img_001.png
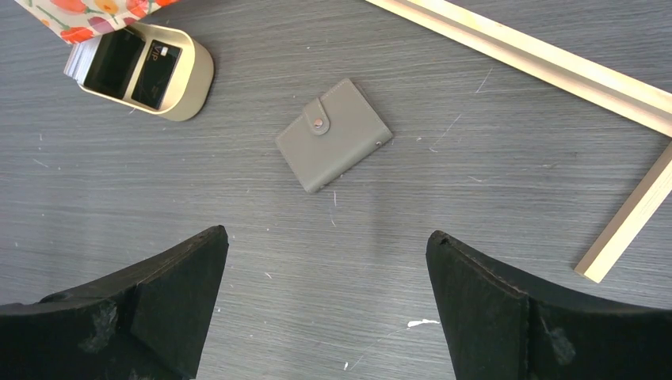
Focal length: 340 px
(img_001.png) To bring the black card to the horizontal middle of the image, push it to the right.
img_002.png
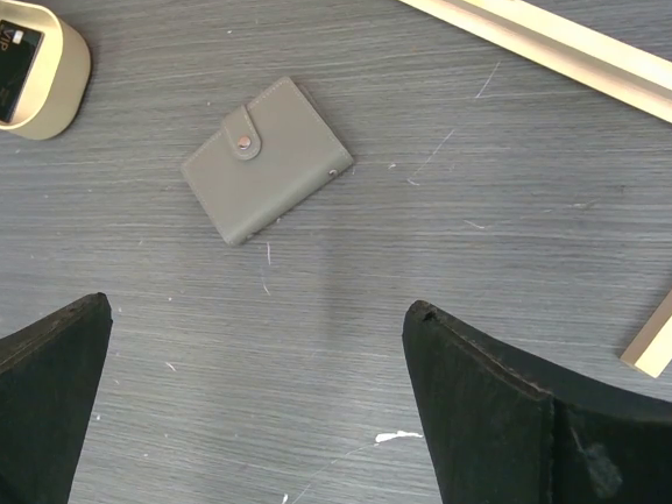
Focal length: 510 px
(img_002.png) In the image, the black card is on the left.
